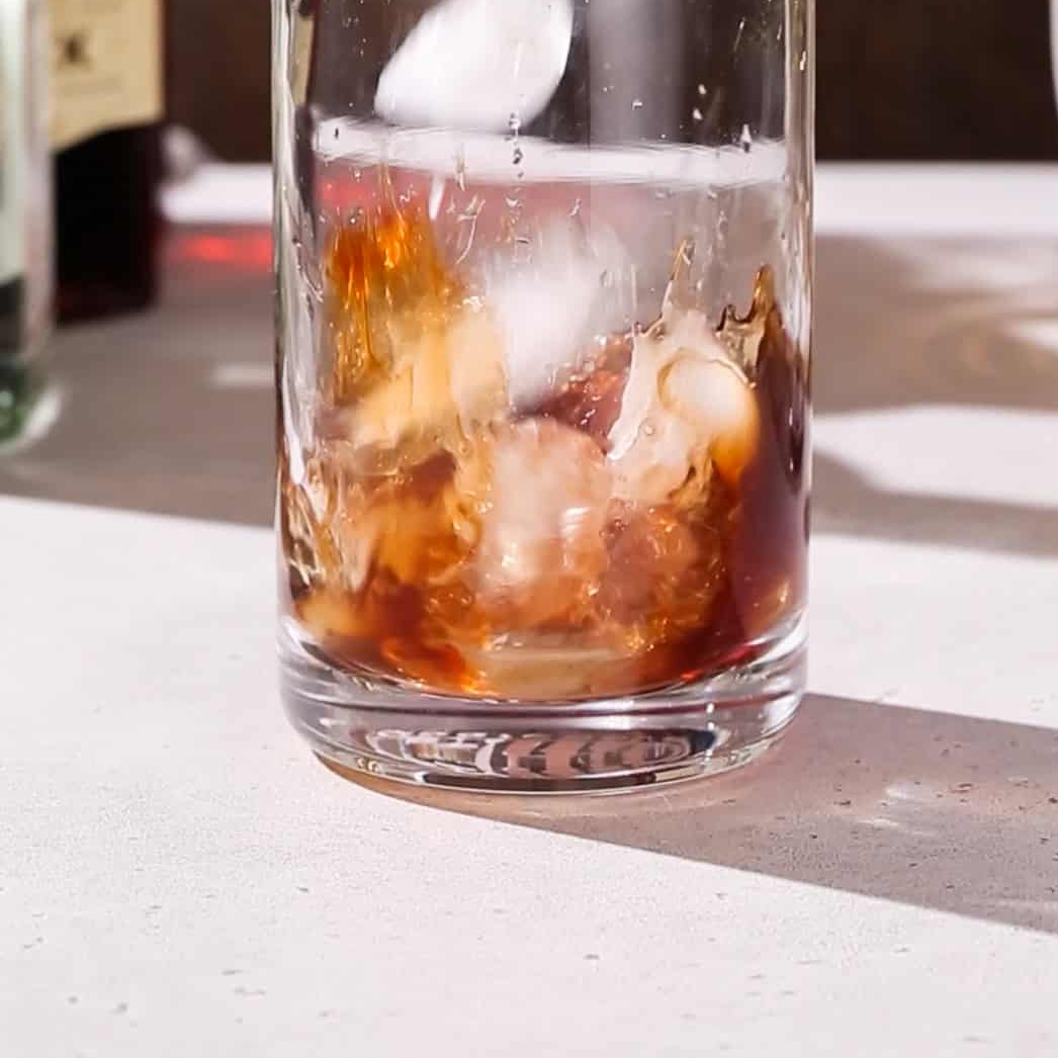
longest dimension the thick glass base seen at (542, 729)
8.1 centimetres.
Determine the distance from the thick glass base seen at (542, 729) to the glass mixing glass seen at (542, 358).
6.2 centimetres.
